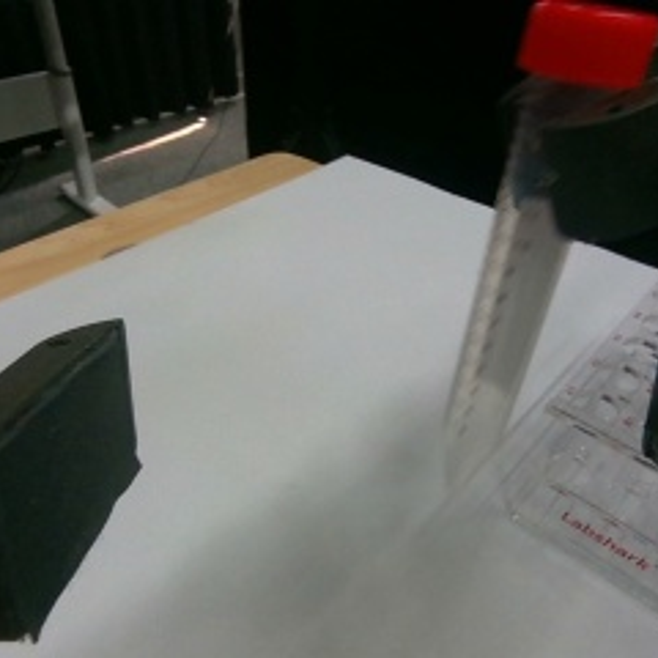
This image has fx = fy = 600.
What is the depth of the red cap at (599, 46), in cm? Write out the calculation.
True size ≈ 2.2 cm
Endpoints: (525, 33), (650, 56)
Apparent size = √((650 − 525)² + (56 − 33)²) = 127 px
Distance from the camera = focal length × true size / apparent size = 600 × 2.2 / 127 = 10.4 cm
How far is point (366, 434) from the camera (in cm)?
31.3
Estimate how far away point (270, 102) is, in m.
1.454
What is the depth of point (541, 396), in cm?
33.9
